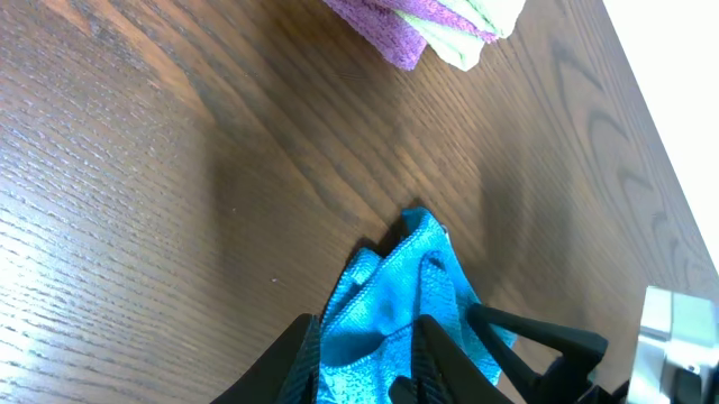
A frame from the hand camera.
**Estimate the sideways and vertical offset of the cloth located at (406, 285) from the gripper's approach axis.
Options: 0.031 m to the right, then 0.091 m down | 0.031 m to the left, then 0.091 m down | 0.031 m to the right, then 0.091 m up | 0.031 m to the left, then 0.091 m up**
0.031 m to the right, then 0.091 m down

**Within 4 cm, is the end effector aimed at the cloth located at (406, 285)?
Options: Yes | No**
No

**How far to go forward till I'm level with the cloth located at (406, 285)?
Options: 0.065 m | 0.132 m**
0.132 m

